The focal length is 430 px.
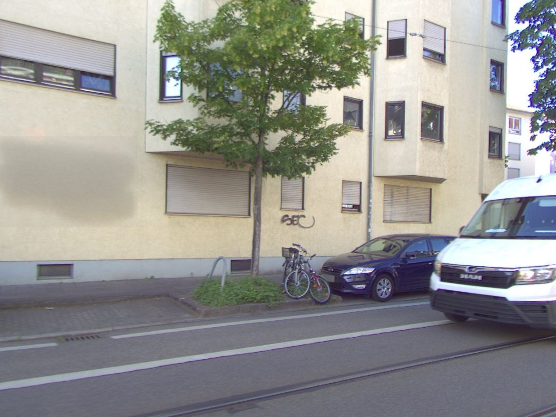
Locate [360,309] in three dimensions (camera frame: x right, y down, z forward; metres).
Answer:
(1.65, 1.94, 8.61)

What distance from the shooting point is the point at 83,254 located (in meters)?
10.2

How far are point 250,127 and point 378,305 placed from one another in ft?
14.4

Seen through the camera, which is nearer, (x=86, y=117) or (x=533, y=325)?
(x=533, y=325)

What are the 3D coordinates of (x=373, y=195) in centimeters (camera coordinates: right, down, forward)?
(333, -43, 1534)

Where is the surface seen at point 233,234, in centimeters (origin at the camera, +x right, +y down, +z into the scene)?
(-130, 73, 1238)

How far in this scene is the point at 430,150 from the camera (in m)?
15.5

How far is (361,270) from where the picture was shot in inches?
393

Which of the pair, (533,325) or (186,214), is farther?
(186,214)

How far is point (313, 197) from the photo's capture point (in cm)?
1396

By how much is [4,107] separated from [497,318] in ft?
35.4

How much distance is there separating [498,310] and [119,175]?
8.69 meters

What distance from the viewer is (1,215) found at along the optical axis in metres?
9.33

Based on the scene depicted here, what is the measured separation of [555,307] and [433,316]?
2121 mm

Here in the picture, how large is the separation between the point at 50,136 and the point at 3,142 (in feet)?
3.14

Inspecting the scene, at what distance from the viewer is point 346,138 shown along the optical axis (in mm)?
14715

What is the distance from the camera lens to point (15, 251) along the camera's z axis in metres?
9.45

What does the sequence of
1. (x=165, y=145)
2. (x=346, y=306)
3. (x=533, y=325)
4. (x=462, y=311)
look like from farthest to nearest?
1. (x=165, y=145)
2. (x=346, y=306)
3. (x=462, y=311)
4. (x=533, y=325)

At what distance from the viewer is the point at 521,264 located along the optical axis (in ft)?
20.6

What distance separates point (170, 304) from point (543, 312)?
647 centimetres

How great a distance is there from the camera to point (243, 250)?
12551 mm

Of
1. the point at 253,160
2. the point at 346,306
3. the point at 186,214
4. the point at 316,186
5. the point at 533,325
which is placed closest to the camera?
the point at 533,325

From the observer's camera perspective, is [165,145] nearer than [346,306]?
No
